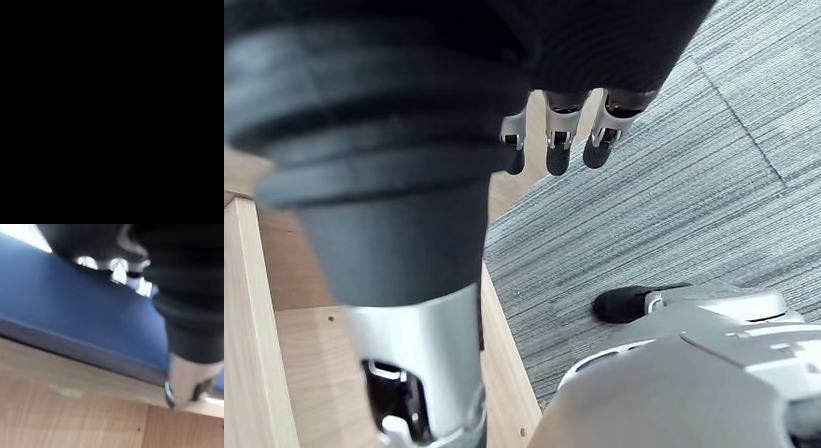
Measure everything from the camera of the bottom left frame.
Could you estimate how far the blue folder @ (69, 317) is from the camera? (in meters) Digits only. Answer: 0.083
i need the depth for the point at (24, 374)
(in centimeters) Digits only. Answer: 9.8
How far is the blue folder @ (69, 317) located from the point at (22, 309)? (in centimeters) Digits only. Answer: 2.3
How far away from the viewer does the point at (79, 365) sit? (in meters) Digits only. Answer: 0.099
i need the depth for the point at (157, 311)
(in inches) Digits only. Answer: 2.3
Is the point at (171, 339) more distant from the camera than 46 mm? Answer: yes
